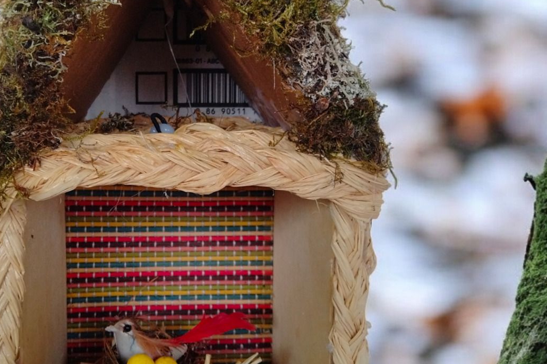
How far apart are the bird figurine at [177, 344] and the wooden side panel at [42, 312] in real space, point to point? 56 mm
Can you tell me whether the wooden side panel at [42, 312] or the striped bamboo mat at [168, 274] is closer to the camera? the wooden side panel
Find the depth of the bird figurine. 481 mm
